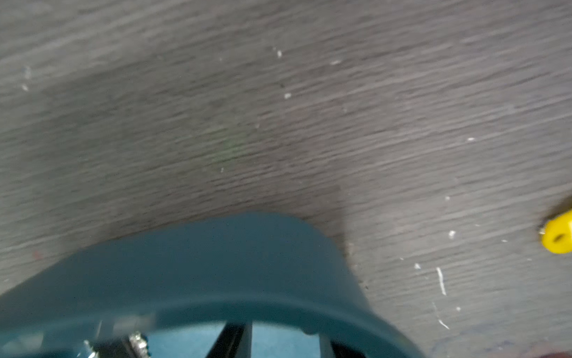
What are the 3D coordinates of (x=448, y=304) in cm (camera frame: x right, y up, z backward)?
(8.3, -6.0, -11.8)

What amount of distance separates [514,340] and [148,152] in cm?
20.5

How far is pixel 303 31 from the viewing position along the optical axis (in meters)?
0.086

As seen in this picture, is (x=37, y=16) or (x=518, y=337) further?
(x=518, y=337)

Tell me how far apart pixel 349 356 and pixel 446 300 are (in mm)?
83

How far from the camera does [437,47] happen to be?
8.6 centimetres

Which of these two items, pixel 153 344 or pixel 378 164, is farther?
pixel 153 344

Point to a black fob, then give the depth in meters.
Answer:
(122, 355), 0.120 meters

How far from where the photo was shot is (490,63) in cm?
8.7

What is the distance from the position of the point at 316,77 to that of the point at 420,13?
1.64 inches

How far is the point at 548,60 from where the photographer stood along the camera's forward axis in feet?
0.283

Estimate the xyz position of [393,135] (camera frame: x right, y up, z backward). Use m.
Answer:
(0.044, 0.016, -0.095)

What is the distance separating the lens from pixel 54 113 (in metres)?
0.098

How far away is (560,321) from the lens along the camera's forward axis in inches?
4.68

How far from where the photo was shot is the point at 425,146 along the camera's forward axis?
0.315 ft

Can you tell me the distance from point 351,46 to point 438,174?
61mm

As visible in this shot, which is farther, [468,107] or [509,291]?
[509,291]

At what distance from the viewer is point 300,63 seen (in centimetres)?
8.9
